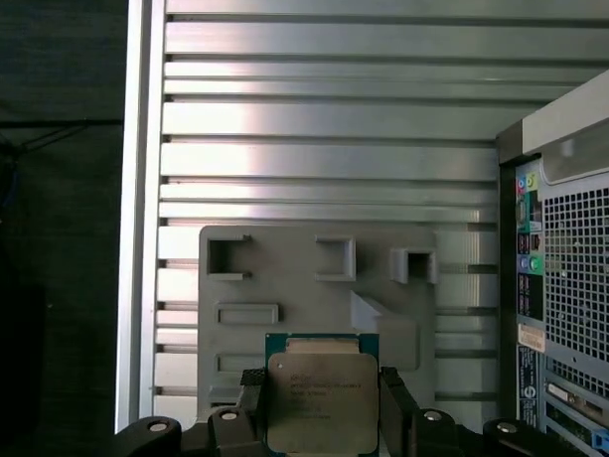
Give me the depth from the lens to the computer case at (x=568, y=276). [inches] In camera coordinates, the computer case at (x=568, y=276) has a depth of 11.3 in.
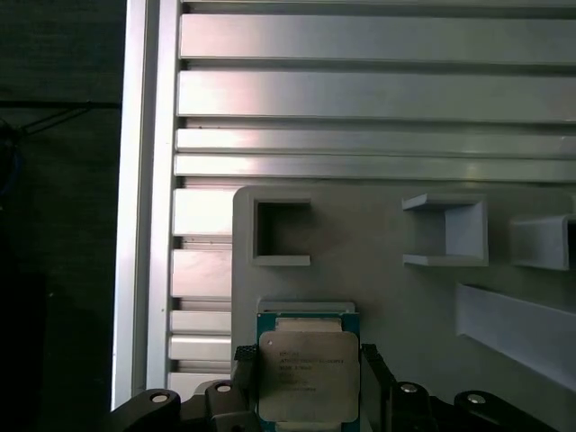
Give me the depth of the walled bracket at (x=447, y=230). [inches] In camera coordinates, the walled bracket at (x=447, y=230) has a depth of 8.8 in.
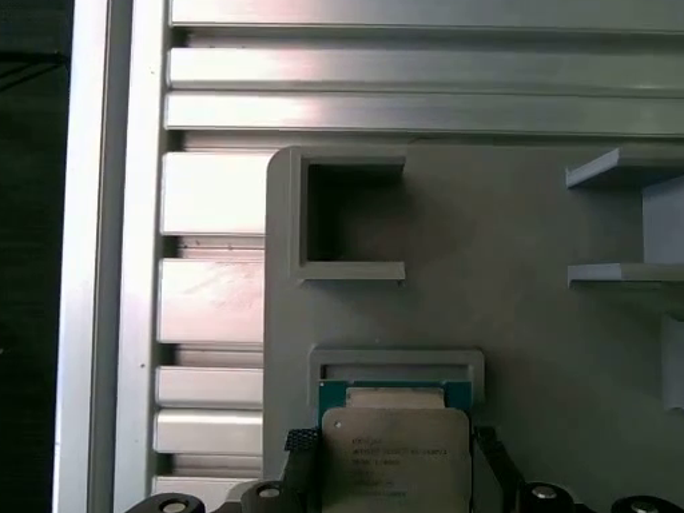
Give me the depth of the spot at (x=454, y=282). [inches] In camera coordinates, the spot at (x=454, y=282) has a depth of 7.4 in.
